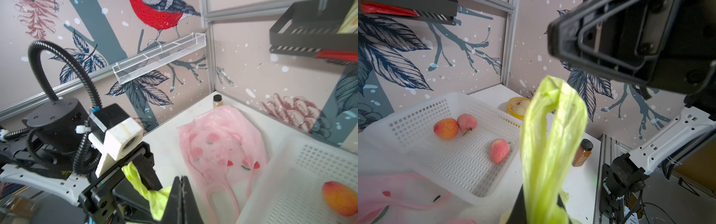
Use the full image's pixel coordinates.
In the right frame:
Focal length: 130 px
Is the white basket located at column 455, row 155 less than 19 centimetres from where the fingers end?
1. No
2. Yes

1

